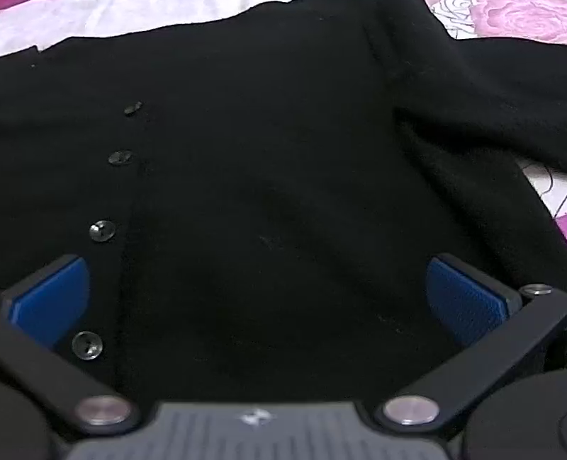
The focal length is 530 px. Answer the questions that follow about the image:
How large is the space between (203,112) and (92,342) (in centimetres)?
14.9

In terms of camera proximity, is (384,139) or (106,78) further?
(106,78)

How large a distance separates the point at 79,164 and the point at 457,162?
191mm

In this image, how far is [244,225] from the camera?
0.224 m

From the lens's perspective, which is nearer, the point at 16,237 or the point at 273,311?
the point at 273,311

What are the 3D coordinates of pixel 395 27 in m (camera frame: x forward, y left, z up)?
(0.294, -0.069, 0.119)

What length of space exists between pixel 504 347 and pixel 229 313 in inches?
5.31

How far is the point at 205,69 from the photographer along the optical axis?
1.083ft

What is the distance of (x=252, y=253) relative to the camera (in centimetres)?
21.4

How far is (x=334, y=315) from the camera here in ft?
0.630

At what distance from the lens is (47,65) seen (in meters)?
0.371

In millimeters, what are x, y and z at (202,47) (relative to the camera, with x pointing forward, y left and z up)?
(362, 59, 131)

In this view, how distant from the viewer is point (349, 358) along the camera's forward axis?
0.587 ft

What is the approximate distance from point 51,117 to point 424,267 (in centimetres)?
24.0

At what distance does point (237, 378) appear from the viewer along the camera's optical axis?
17.9cm

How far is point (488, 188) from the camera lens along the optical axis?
205 millimetres

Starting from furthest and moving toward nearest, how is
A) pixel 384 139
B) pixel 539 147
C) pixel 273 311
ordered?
pixel 384 139, pixel 539 147, pixel 273 311

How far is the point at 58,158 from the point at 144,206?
75 millimetres

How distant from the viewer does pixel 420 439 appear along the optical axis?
57mm

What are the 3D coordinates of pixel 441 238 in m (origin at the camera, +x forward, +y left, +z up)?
(0.205, -0.063, -0.005)

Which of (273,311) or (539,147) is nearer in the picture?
(273,311)

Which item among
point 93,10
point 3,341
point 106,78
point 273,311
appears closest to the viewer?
point 3,341

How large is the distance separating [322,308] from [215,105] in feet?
0.491
